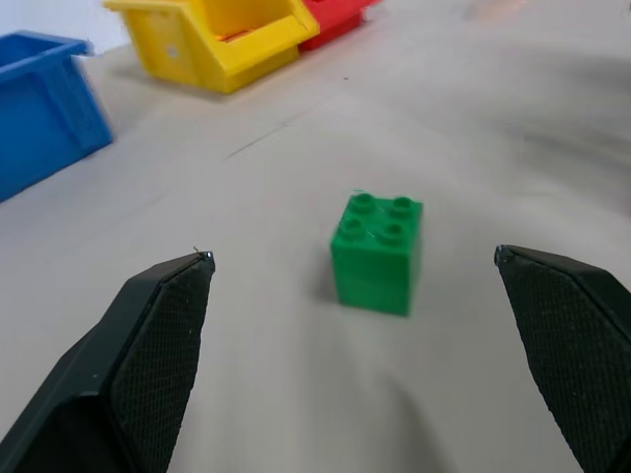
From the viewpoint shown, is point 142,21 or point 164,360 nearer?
point 164,360

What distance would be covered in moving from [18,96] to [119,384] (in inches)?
12.26

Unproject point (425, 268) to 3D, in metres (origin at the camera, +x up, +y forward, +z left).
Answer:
(-0.015, 0.191, -0.052)

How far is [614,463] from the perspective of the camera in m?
0.061

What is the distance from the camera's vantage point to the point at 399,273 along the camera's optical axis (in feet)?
0.508

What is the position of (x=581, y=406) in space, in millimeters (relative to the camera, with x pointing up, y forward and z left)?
(-29, 68, -46)

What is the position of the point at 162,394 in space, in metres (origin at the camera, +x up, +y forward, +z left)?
(-0.027, 0.069, 0.026)

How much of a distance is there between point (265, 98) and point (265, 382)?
11.08 inches

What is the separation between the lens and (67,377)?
0.057m

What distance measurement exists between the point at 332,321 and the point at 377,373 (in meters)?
0.031

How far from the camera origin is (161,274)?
0.256ft

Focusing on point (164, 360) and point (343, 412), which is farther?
point (343, 412)

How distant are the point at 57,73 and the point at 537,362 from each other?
34.0cm

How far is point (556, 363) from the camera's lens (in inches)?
2.99

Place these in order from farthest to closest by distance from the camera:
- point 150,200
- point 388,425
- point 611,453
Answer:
point 150,200, point 388,425, point 611,453

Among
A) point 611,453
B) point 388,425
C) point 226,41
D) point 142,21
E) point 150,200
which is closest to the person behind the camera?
point 611,453

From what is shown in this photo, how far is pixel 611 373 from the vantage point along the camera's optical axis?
6.2 cm

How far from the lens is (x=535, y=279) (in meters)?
0.084

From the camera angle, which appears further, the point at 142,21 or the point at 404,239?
the point at 142,21

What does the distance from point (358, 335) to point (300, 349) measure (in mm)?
24

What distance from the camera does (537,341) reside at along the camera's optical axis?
0.272ft

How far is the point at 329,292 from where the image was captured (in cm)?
18.7

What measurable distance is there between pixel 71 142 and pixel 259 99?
0.158 metres
